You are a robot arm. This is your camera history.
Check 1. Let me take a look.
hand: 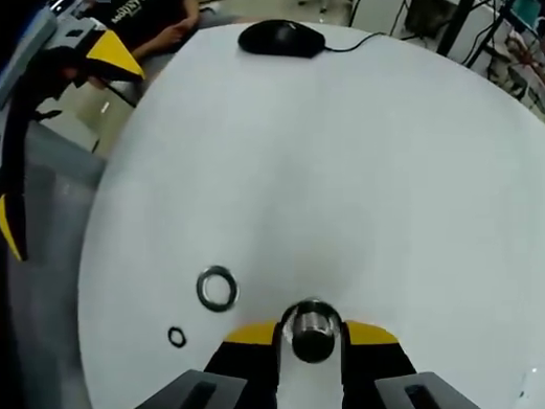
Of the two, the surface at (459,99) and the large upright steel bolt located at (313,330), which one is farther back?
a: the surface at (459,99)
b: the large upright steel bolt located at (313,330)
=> a
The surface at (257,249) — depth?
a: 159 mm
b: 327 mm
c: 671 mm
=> a
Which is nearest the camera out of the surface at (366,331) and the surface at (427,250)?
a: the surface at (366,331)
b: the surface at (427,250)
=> a
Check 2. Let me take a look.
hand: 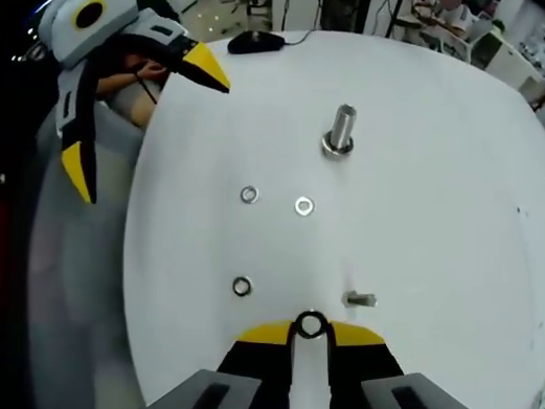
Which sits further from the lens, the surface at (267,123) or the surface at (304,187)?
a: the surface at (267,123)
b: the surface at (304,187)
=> a
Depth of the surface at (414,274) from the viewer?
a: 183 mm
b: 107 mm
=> a
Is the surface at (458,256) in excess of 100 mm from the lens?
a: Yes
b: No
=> a
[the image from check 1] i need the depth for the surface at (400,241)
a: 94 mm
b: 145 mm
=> b
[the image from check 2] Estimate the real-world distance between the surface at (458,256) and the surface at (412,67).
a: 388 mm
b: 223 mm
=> a
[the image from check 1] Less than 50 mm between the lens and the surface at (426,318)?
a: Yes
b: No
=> b
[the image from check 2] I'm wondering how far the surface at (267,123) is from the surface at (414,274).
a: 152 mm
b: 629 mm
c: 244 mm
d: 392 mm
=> c
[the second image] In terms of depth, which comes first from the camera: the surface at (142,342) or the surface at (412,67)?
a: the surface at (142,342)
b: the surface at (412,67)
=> a
